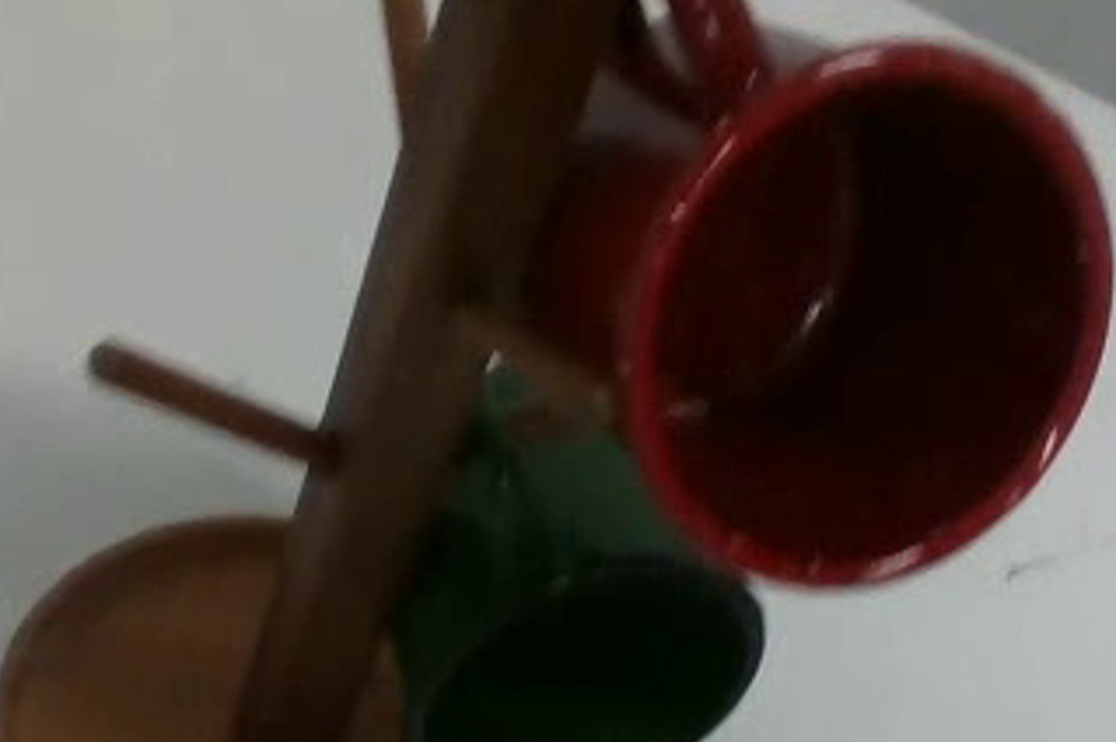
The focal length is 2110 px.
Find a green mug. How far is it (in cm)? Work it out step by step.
Pixel: (575, 649)
Edge pixels: (424, 563), (743, 689)
Apparent size = sqrt((743 - 424)^2 + (689 - 563)^2) = 343 px
Real size ≈ 8.5 cm
Depth = focal length * real size / apparent size = 2110 * 8.5 / 343 = 52.3 cm
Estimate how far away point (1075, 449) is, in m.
0.728
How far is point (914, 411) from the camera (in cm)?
43.3
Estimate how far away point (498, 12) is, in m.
0.361
